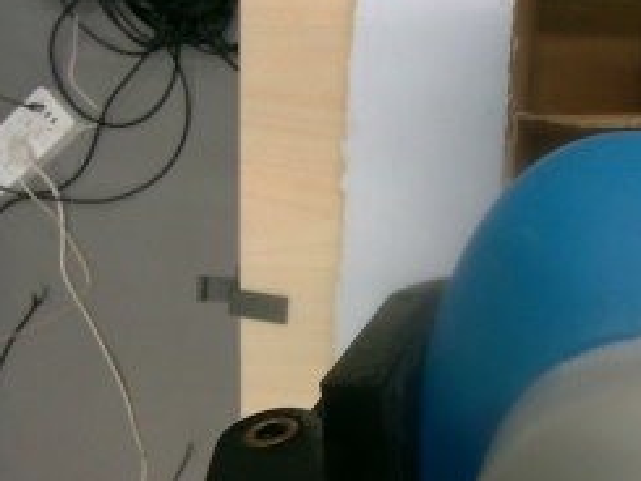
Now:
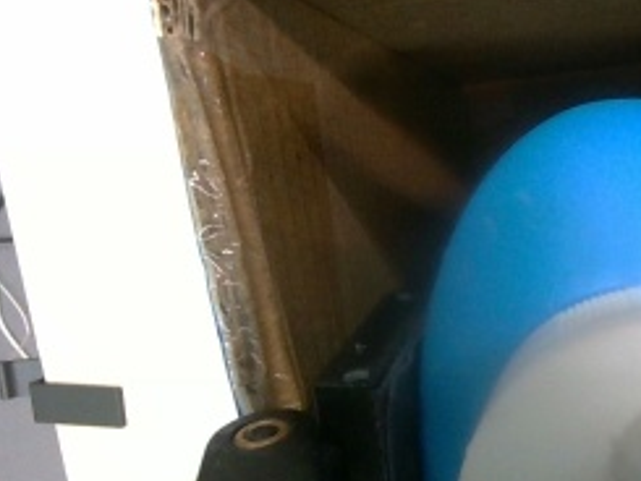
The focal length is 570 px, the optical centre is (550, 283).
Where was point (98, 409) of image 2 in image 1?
[270, 310]
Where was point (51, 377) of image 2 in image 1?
[243, 287]
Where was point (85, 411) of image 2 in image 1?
[261, 311]
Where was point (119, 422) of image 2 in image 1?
[282, 320]
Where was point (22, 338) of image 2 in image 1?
[229, 260]
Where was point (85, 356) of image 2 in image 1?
[269, 275]
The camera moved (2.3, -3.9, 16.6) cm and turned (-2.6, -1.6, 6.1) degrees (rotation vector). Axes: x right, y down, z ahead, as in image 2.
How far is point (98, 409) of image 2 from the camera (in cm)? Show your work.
Same point in image 1: (270, 310)
Lens distortion: small
Corrected for the turn = (270, 310) rotated by (2.6, 1.6, -6.1) degrees = (293, 312)
Shift in x = 293 − 98 = 195 px
Pixels from centre = 293 − 550 = -257 px
Depth = (focal length × move right − pixels from centre × move ahead) ÷ shift = (570 × 2.3 − (-257) × 16.6) ÷ 195 = (1311 − (-4266.2)) ÷ 195 = 5577.2 ÷ 195 = 28.6 cm
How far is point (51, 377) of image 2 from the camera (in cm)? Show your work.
Same point in image 1: (243, 287)
Lens distortion: small
Corrected for the turn = (243, 287) rotated by (2.6, 1.6, -6.1) degrees = (264, 293)
Shift in x = 264 − 51 = 213 px
Pixels from centre = 264 − 550 = -286 px
Depth = (focal length × move right − pixels from centre × move ahead) ÷ shift = (570 × 2.3 − (-286) × 16.6) ÷ 213 = (1311 − (-4747.6)) ÷ 213 = 6058.6 ÷ 213 = 28.4 cm
